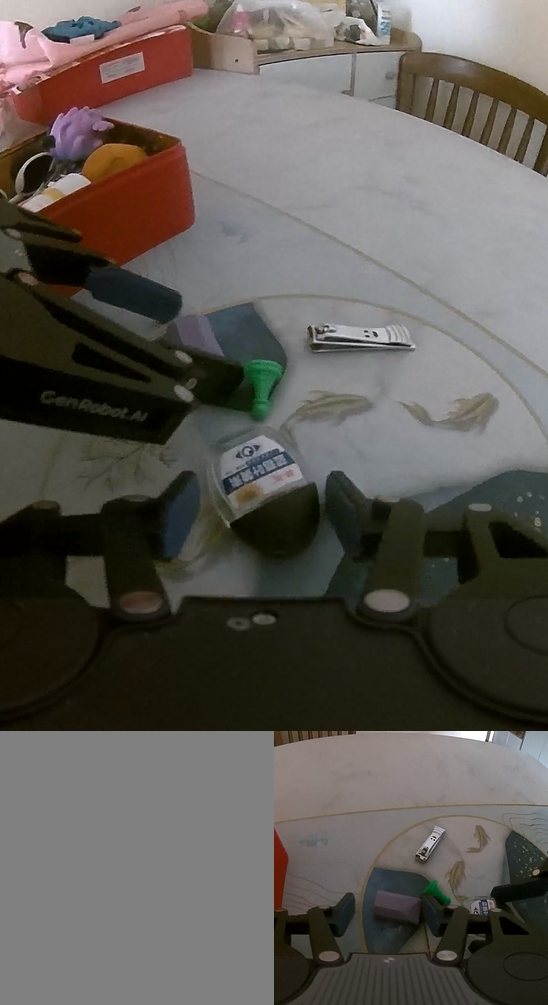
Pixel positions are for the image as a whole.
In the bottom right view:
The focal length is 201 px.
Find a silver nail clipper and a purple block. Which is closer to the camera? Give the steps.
Silver nail clipper: at (429, 844), depth ~ 20.5 cm
Purple block: at (397, 909), depth ~ 15.1 cm
Compare the depths: 15.1 < 20.5
Closer: purple block
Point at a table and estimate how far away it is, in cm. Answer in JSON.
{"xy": [390, 778], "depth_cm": 29.7}
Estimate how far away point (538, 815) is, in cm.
26.2
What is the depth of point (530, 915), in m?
0.158
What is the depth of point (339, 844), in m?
0.209
